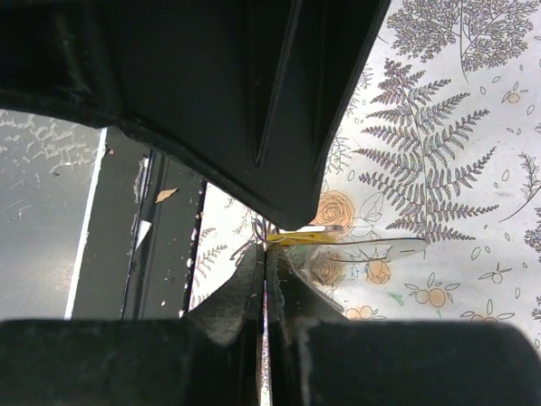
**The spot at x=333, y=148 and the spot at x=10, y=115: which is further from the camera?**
spot at x=10, y=115

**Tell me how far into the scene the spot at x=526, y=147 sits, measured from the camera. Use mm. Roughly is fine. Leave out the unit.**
277

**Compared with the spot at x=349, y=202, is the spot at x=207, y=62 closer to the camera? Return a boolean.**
True

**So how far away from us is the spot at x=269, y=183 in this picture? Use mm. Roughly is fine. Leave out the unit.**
111

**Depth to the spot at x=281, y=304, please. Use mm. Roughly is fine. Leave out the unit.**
88

